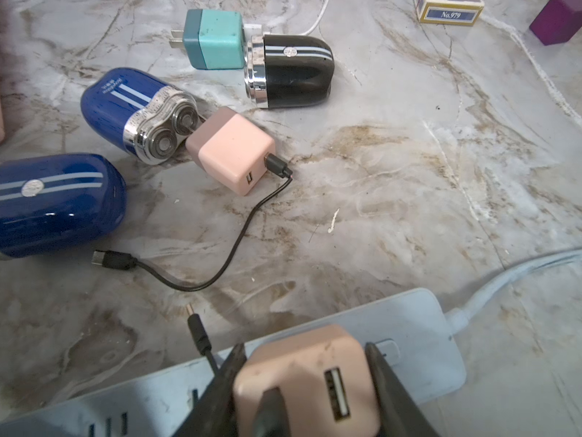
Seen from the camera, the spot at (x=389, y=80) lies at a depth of 21.8 cm.
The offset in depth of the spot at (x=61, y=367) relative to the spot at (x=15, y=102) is -7.1 cm.
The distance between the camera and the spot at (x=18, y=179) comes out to 14.5 cm.
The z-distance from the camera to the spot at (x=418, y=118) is 20.1 cm.
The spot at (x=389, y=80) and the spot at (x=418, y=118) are 4.6 cm apart.
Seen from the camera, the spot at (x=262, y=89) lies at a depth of 18.3 cm.
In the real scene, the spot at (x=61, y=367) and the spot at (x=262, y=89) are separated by 19.9 cm, point to point.
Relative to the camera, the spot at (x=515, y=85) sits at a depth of 21.6 cm.
